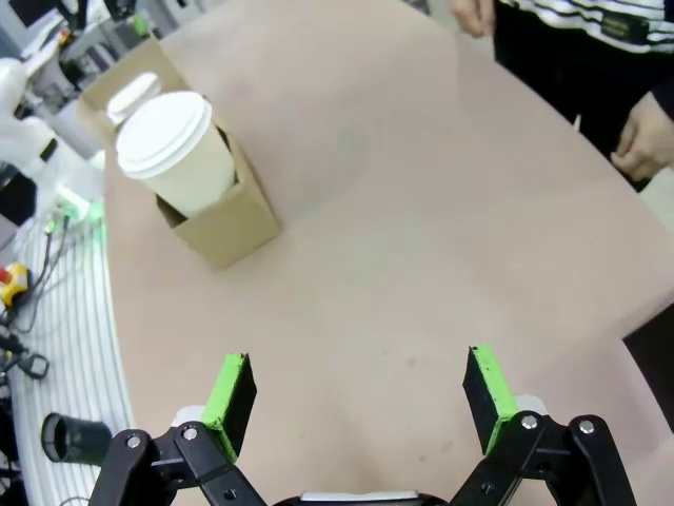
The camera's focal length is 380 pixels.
Is the spot at pixel 546,244 nearer the camera than the spot at pixel 630,459, or is it the reverse? Answer in a sentence.

The spot at pixel 630,459 sits closer.

From the camera, how far is the spot at pixel 262,472? In inches, please. No need to be exact. Tell me briefly.

12 inches from the camera.

Estimate the real-world distance between the spot at pixel 262,472 and the spot at pixel 630,459. In inches, please. No need to be exact. Answer in a sentence.

That's roughly 13 inches.

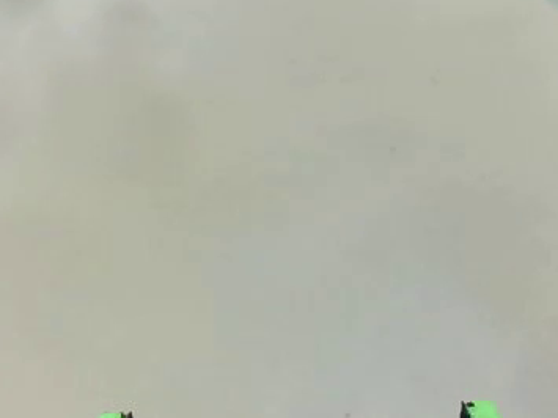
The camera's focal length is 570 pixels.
From the camera, how far is the spot at pixel 176,143? In inches, please. No need to be exact. Tell me briefly.

18 inches from the camera.

Estimate the real-world distance between the spot at pixel 444,107 and the spot at pixel 176,143. In inches, please. No need to be exact. Answer in a sentence.

That's roughly 8 inches.

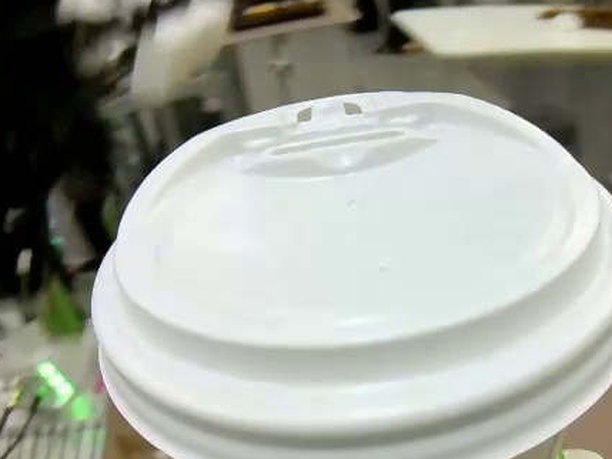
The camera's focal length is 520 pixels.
From the camera, how far is the spot at pixel 19,220? In inches, please. No need to be exact. Tell me briefly.

8 inches from the camera.

Estimate the real-world distance between the spot at pixel 470,12 and the spot at pixel 19,220. In inches, please. No need to be exact. Answer in a sentence.

That's roughly 77 inches.

